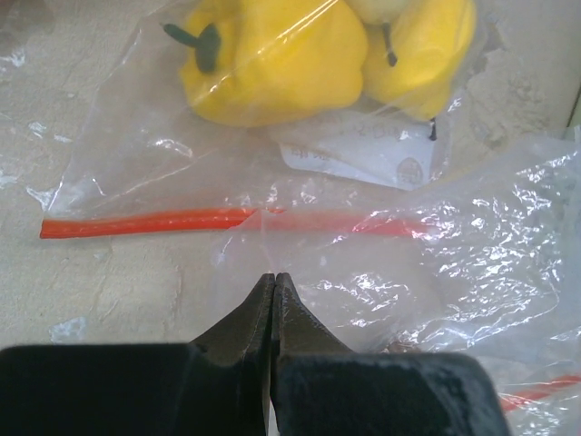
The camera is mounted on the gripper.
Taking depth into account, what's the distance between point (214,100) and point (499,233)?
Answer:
~272 mm
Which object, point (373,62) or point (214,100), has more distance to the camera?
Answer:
Point (373,62)
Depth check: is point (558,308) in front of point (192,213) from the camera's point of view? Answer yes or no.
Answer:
No
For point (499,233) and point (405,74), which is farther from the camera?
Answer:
Point (499,233)
